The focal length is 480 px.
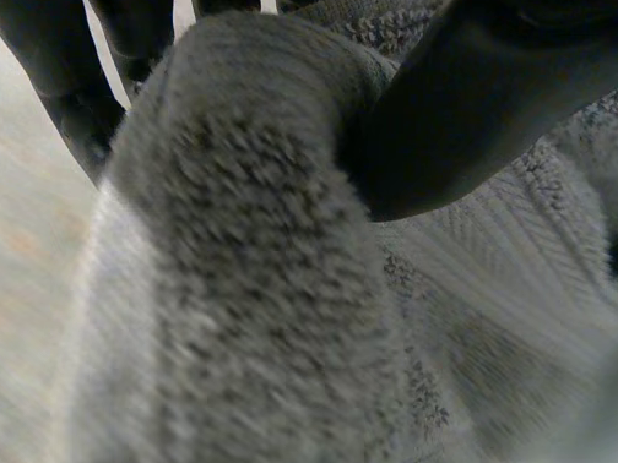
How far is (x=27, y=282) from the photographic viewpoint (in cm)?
58.0

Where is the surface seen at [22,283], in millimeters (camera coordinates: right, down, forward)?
(-356, 65, 579)

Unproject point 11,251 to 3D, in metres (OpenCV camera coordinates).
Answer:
(-0.370, 0.025, 0.579)

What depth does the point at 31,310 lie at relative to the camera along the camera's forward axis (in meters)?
0.578

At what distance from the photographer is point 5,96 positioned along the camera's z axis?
594 mm

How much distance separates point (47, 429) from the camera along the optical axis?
570mm

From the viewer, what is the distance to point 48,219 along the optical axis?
0.593 metres

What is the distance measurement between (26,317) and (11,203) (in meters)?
0.144

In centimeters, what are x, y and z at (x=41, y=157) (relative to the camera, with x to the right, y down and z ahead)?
(-34.3, -9.5, 59.8)

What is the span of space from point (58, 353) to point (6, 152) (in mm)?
262

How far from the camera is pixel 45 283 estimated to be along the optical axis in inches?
23.05

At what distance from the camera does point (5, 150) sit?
58.8 centimetres

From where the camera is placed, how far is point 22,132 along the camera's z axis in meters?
0.595

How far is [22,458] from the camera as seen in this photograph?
1.839 ft
